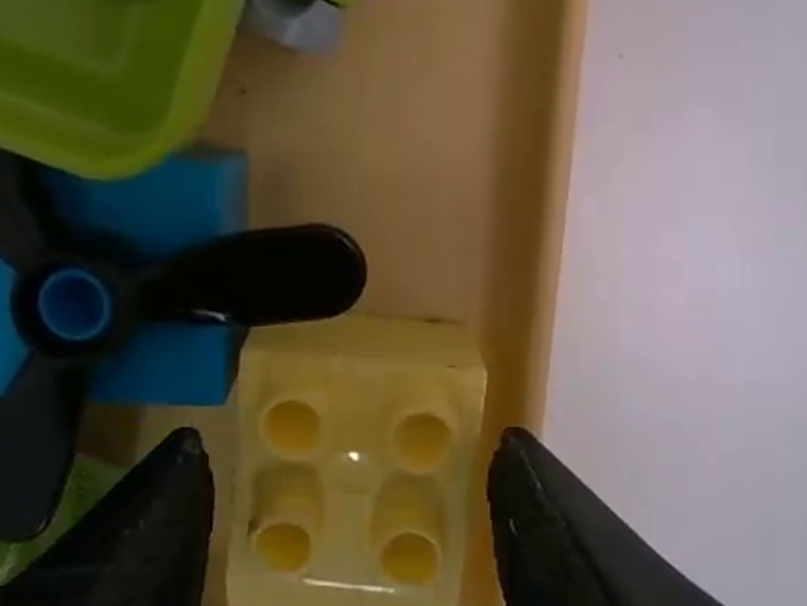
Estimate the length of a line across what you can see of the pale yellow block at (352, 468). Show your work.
True size ~ 3.1 cm
Edges: (233, 454), (472, 483)
Size in pixels = sqrt((472 - 233)**2 + (483 - 454)**2) = 241 px
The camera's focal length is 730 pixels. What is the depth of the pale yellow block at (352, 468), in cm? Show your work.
Distance = focal length * true size / size in pixels = 730 * 3.1 / 241 = 9.4 cm
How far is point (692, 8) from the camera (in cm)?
10.4
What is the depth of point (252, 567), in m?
0.095
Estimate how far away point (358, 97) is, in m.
0.106
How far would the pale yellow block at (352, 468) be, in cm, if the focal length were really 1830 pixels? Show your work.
Distance = focal length * true size / size in pixels = 1830 * 3.1 / 241 = 23.5 cm
